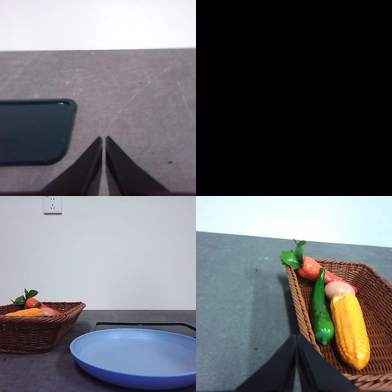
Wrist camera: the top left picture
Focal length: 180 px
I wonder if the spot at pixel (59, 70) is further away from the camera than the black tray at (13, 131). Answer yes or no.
yes
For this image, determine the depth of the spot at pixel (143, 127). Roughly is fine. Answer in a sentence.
The camera is separated from the spot at pixel (143, 127) by 0.32 metres.
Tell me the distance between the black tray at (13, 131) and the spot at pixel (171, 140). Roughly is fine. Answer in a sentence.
Measured point to point, the black tray at (13, 131) and the spot at pixel (171, 140) are 0.26 metres apart.
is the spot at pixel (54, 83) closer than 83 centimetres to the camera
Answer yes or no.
yes
